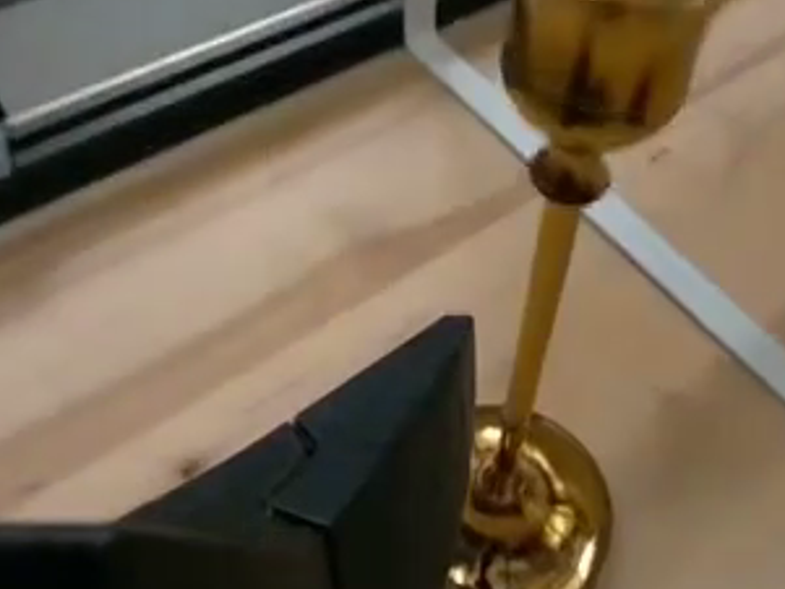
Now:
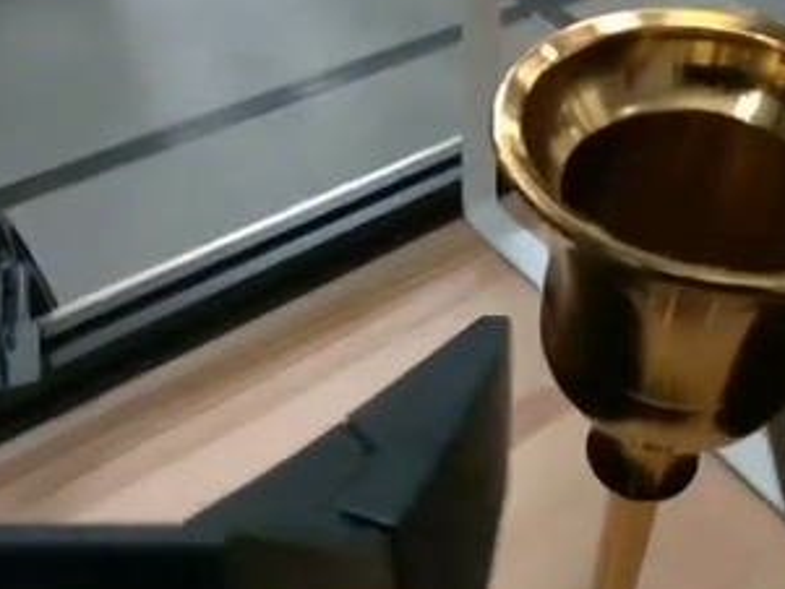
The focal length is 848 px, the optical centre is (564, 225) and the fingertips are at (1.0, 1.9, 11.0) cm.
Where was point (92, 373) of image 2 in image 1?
[58, 173]
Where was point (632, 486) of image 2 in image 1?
[561, 191]
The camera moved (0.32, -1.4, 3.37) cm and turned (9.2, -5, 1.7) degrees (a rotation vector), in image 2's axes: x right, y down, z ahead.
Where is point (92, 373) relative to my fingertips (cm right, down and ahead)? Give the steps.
In image 1: (58, 173)
Lens distortion: small
With the camera's turn undone = (58, 173) rotated by (-9.2, 5, -1.7) degrees = (152, 322)
Shift in x = 152 − 92 = 60 px
Pixels from centre = 152 − 564 = -412 px
Depth = (focal length × move right − pixels from centre × move ahead) ÷ shift = (848 × 0.32 − (-412) × 3.37) ÷ 60 = (271.36 − (-1388.44)) ÷ 60 = 1659.8 ÷ 60 = 27.7 cm
Right of the camera ≈ -15.6 cm
Down from the camera ≈ 4.9 cm
Offset = (right, down, depth) − fingertips = (-15.6, 4.9, 27.7) − (1.0, 1.9, 11.0) = (-16.6, 3.0, 16.7) cm
Between the fingers? no
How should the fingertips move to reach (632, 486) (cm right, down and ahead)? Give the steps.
In image 1: (561, 191)
Lens distortion: small
With the camera's turn undone = (561, 191) rotated by (-9.2, 5, -1.7) degrees = (637, 327)
Shift in y = 327 − 486 = -159 px
Pixels from centre = 327 − 225 = 102 px
Depth = (focal length × move down − pixels from centre × move ahead) ÷ shift = (848 × (-1.4) − 102 × 3.37) ÷ (-159) = (-1187.2 − 343.74) ÷ (-159) = -1530.94 ÷ (-159) = 9.6 cm
Right of the camera = (x − centre x) × depth ÷ focal length = (632 − 564) × 9.6 ÷ 848 = 0.8 cm
Down from the camera = (y − centre y) × depth ÷ focal length = (486 − 225) × 9.6 ÷ 848 = 3.0 cm
Offset = (right, down, depth) − fingertips = (0.8, 3.0, 9.6) − (1.0, 1.9, 11.0) = (-0.2, 1.1, -1.4) cm
Between the fingers? yes
